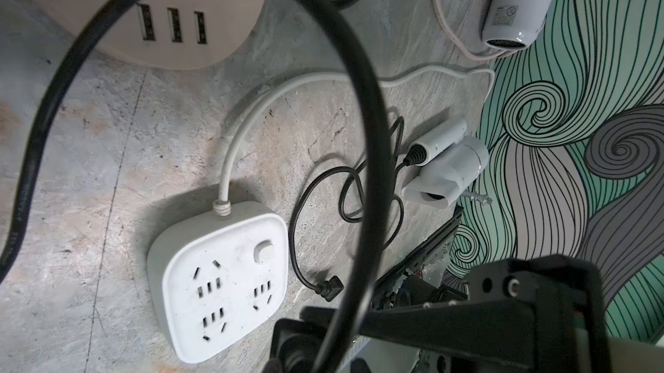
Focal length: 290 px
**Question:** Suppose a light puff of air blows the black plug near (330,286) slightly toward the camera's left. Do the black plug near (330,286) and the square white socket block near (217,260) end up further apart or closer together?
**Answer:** closer together

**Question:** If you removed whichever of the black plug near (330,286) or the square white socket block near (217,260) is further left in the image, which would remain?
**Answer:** the black plug

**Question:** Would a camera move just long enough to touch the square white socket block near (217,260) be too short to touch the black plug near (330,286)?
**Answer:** yes

